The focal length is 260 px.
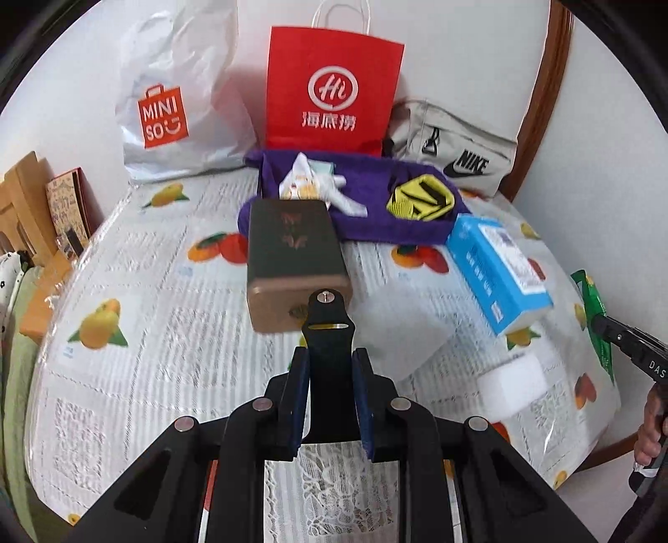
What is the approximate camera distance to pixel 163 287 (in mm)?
231

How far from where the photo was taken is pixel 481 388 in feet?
0.69

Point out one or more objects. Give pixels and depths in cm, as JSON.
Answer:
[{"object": "yellow-black cloth", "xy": [420, 196], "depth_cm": 36.0}, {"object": "white Miniso bag", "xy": [175, 100], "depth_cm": 24.3}, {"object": "purple towel", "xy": [376, 209], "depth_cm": 36.5}, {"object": "fruit-print tablecloth", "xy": [146, 334], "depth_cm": 19.5}, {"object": "red paper bag", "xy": [332, 88], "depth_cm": 33.8}, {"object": "white drawstring pouch", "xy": [401, 334], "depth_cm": 24.0}]

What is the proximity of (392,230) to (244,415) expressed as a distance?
283 millimetres

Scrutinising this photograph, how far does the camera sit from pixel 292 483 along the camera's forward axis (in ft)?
0.48

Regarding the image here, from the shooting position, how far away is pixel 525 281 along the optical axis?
9.40 inches

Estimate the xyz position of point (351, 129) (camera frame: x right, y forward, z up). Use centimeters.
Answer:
(4.0, 40.4, 29.5)

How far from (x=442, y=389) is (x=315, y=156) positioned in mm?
404

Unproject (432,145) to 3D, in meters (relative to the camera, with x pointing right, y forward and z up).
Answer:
(0.210, 0.434, 0.294)

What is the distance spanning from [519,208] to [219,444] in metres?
0.91

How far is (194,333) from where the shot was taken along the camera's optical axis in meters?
0.21

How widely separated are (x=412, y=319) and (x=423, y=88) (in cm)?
55.6

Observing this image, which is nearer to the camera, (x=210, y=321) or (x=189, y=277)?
(x=210, y=321)

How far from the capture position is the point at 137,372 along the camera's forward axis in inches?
6.75

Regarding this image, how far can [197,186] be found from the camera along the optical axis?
1.164 ft

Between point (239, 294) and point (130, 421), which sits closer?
point (130, 421)

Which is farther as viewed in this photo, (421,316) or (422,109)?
(422,109)

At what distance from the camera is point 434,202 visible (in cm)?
35.3
